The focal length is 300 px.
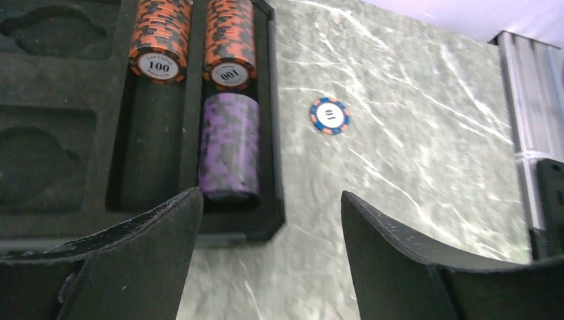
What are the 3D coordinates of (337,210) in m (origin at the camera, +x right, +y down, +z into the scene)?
(0.048, 0.044, 0.257)

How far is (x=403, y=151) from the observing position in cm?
29.5

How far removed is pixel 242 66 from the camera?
8.63 inches

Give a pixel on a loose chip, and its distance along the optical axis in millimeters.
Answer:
(330, 115), 290 millimeters

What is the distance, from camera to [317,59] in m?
0.316

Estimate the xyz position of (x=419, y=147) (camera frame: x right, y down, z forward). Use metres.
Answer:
(0.141, -0.013, 0.301)

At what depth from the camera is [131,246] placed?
81 mm

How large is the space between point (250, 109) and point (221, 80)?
1.91 inches

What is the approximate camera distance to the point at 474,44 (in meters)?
0.383

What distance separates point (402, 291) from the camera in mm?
73

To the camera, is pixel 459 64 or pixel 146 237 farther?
pixel 459 64

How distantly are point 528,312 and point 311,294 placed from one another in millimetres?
205

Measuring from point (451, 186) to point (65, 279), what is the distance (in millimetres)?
316

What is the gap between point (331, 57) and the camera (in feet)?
1.053

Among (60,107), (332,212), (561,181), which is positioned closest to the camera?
(60,107)

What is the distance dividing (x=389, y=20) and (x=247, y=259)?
325mm

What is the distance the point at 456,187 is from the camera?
0.292 metres
